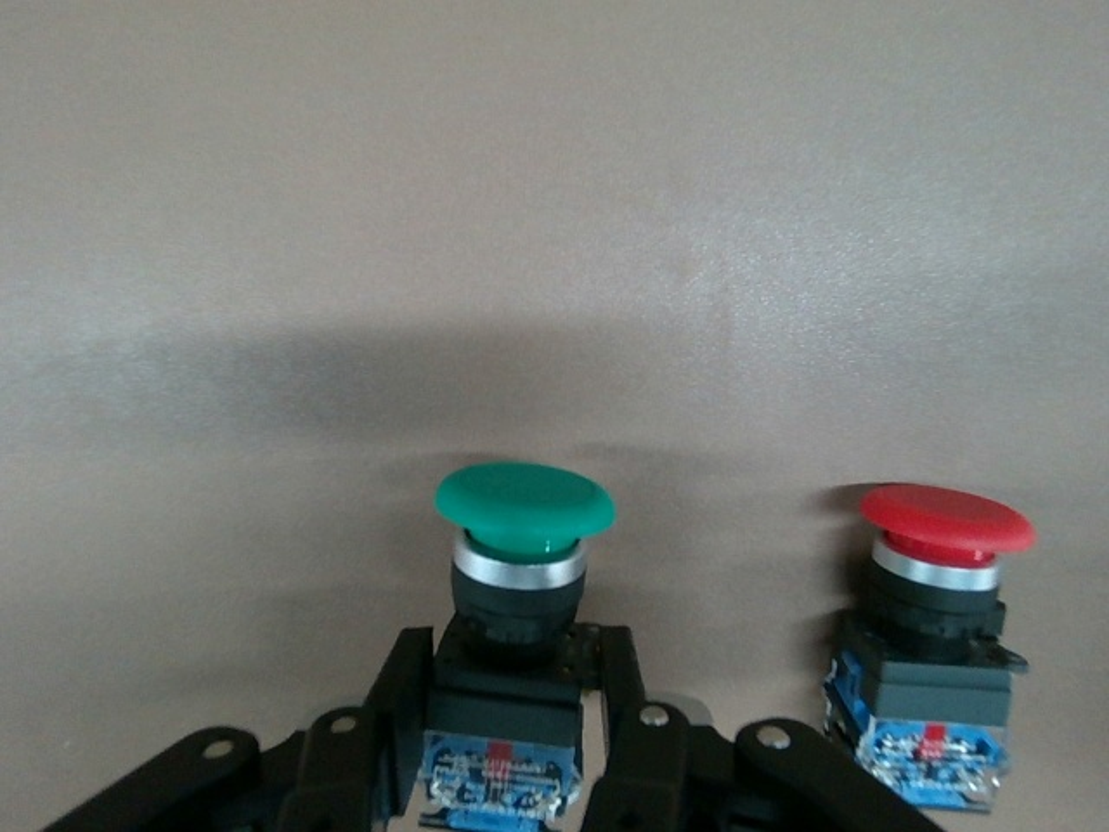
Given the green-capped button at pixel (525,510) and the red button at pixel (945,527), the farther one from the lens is the red button.
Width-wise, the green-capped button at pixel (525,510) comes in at 3.7 centimeters.
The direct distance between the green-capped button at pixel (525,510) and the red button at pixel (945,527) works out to 10.3 centimeters.
